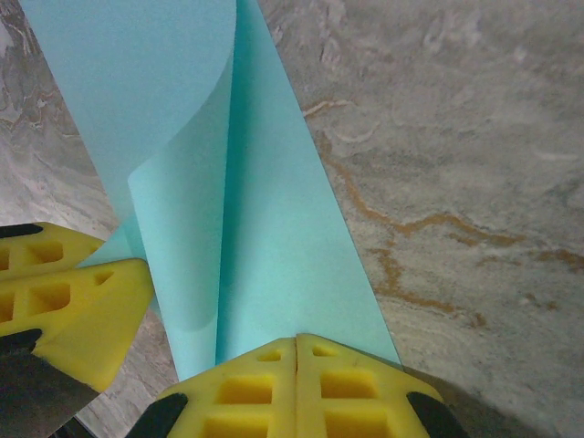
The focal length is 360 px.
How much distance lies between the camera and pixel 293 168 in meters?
0.075

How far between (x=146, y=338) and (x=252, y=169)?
0.123 meters

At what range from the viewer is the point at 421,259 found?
64 millimetres

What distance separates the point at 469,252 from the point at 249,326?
6.6 cm

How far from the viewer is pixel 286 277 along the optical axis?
0.283ft

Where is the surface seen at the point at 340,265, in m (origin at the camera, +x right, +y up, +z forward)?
(0.010, -0.010, 0.076)

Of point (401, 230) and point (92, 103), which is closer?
point (401, 230)

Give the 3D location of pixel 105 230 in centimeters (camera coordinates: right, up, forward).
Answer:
(-8.1, -0.5, 15.3)

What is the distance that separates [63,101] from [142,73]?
0.062m

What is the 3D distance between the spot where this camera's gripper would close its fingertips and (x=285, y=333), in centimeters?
0.6

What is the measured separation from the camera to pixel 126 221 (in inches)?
5.21

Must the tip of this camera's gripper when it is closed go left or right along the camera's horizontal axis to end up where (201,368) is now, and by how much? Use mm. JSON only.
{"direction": "left", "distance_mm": 30}

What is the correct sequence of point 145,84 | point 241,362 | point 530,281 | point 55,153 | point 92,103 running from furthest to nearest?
point 55,153
point 92,103
point 145,84
point 241,362
point 530,281

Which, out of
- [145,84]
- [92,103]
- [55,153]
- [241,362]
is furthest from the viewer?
[55,153]

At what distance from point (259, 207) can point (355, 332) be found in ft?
0.117

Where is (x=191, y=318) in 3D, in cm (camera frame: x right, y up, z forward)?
(-2.7, -2.7, 9.5)

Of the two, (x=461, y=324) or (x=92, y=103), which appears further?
(x=92, y=103)

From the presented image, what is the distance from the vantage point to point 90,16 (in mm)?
105

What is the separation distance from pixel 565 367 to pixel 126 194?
130mm

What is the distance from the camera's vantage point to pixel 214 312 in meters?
0.100

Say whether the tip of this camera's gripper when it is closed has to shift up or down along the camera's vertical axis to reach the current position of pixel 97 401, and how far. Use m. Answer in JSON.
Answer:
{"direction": "down", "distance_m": 0.109}

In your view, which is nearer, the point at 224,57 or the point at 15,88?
the point at 224,57

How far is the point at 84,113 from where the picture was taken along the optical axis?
5.06 inches

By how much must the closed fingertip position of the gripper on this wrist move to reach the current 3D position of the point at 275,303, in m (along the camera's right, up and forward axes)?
(-0.006, 0.014, -0.001)

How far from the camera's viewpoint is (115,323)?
109mm

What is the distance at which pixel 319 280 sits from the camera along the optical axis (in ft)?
0.263

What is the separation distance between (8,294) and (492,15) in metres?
0.126
